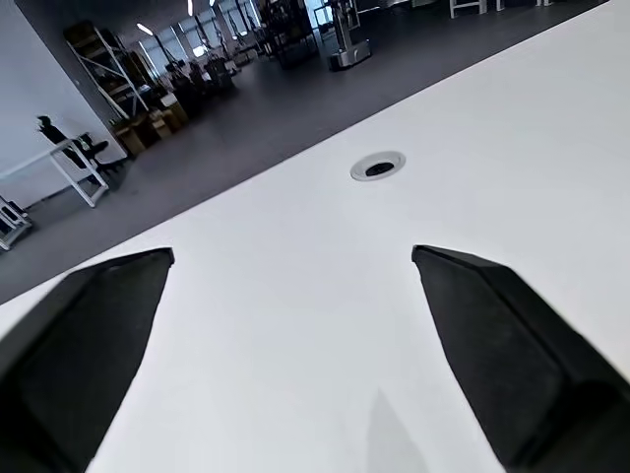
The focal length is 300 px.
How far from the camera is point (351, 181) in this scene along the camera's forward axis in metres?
0.380

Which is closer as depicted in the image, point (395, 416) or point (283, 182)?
point (395, 416)

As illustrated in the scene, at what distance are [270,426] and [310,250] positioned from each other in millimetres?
161

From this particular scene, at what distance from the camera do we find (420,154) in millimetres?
367

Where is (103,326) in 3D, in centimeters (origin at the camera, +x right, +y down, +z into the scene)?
(-4.7, 1.7, 6.7)

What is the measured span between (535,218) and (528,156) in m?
0.100

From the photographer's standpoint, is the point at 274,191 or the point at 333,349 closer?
the point at 333,349

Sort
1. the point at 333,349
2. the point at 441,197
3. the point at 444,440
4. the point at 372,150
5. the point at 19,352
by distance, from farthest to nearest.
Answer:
the point at 372,150 > the point at 441,197 > the point at 333,349 > the point at 444,440 > the point at 19,352

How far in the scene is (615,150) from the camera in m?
0.247

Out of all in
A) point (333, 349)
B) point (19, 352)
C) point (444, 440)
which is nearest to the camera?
point (19, 352)

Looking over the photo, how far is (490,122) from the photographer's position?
0.364 metres

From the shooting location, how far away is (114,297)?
7.1 cm

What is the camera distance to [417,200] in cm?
29.7

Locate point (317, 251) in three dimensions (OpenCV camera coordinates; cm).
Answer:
(0.5, 0.3, 29.1)

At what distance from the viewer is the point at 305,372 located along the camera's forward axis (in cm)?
19.2

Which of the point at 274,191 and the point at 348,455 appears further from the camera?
the point at 274,191

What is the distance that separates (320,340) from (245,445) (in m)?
0.075

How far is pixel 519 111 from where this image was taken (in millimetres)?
359

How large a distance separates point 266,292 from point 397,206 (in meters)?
0.155

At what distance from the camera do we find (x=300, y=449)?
15.8 cm

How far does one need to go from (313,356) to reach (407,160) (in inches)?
10.81

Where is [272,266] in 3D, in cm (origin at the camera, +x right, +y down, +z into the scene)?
(-4.1, 1.8, 30.0)

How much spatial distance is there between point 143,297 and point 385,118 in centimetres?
52.4
